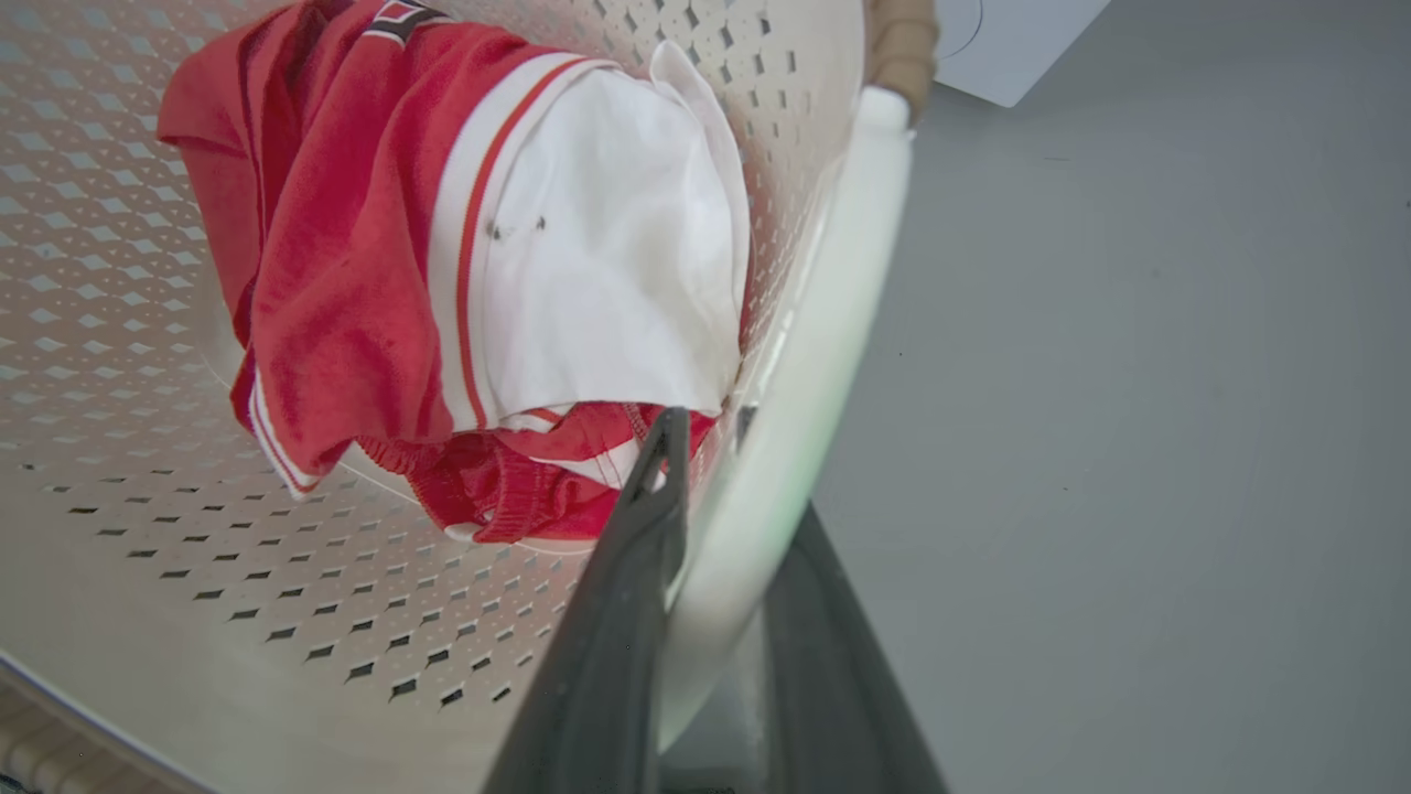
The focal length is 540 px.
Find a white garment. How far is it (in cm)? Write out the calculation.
Position in the image: (610, 301)
Opposite edges: (612, 71), (612, 400)
Span in pixels = 400 - 71 = 329 px
Physical span ~ 11.9 cm
Distance from the camera = focal length * physical span / span in pixels = 540 * 11.9 / 329 = 19.5 cm
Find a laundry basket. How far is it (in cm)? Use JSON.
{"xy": [257, 637], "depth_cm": 16.6}
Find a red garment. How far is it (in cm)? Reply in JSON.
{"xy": [349, 114], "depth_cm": 18.3}
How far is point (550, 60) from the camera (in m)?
0.192
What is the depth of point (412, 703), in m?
0.167
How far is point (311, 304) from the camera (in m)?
0.172
